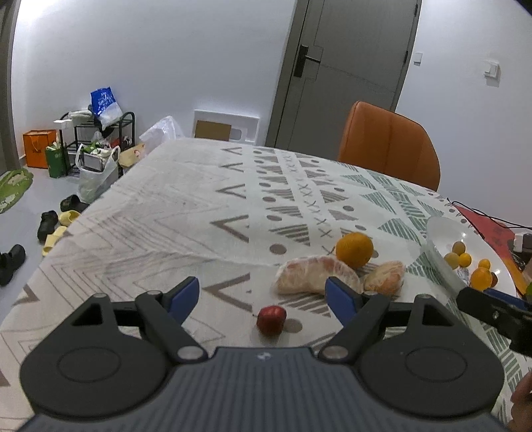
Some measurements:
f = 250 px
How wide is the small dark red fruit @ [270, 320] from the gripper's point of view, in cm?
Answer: 2.1 cm
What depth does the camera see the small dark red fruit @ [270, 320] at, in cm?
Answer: Close to 17.5 cm.
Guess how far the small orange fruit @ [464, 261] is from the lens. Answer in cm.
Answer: Approximately 29.4 cm.
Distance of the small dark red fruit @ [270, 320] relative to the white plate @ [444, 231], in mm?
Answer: Around 354 mm.
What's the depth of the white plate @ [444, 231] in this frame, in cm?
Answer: Its depth is about 34.4 cm.
